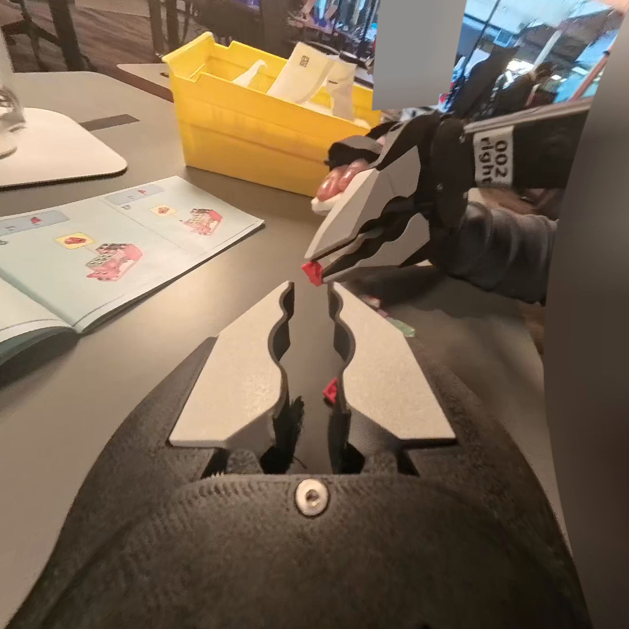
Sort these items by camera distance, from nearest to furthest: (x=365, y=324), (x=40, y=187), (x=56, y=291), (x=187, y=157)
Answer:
1. (x=365, y=324)
2. (x=56, y=291)
3. (x=40, y=187)
4. (x=187, y=157)

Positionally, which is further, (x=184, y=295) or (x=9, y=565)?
(x=184, y=295)

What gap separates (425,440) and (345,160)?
181mm

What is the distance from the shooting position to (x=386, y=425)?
67 mm

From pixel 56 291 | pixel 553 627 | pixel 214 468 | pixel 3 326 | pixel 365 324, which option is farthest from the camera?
pixel 56 291

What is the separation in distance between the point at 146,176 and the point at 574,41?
6.755 metres

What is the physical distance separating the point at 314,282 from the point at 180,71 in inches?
12.78

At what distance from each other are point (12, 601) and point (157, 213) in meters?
0.264

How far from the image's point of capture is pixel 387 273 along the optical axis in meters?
0.311

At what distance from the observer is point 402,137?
0.159m

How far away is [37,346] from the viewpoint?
0.155m

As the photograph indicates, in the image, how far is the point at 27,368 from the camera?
14.7 centimetres

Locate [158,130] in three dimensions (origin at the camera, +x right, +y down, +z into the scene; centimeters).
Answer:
(-22.2, -26.4, 38.7)

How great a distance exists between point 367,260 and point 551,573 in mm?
139

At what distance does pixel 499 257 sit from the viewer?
0.970 feet

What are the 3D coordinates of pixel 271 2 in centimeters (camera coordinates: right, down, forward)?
(-24.8, -185.0, 159.3)

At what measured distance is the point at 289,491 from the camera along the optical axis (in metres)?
0.051

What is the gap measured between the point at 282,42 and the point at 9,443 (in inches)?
96.09

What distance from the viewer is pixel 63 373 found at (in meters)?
0.150

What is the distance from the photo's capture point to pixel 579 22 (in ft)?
12.832

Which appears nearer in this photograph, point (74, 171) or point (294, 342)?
point (294, 342)

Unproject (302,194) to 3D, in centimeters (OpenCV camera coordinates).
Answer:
(-1.5, -16.8, 37.9)
